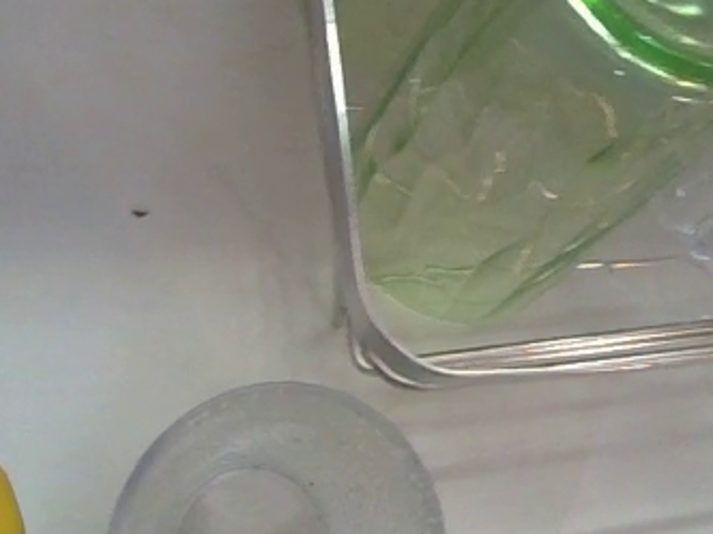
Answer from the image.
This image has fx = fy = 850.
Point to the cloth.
No cloth visible.
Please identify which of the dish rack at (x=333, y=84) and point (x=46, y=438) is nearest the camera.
dish rack at (x=333, y=84)
